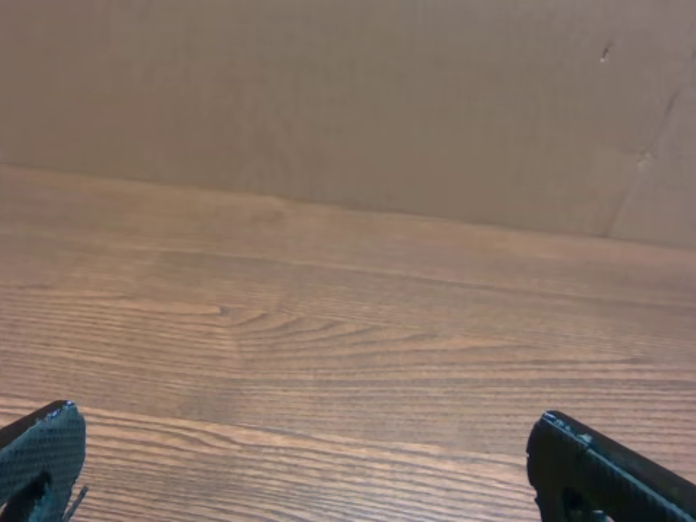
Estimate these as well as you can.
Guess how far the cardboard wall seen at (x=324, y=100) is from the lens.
0.545m

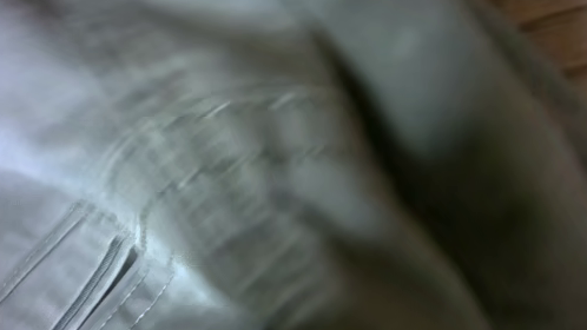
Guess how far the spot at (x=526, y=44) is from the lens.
0.081m

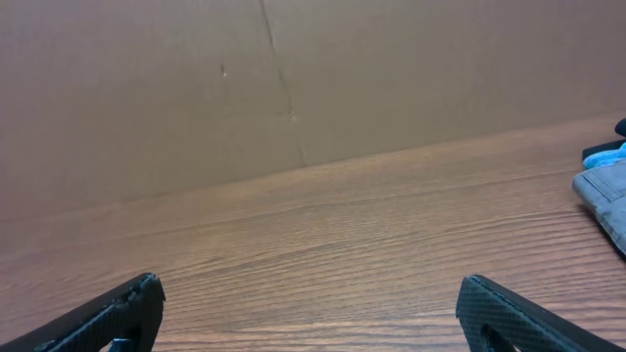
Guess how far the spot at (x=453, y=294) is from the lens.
0.299m

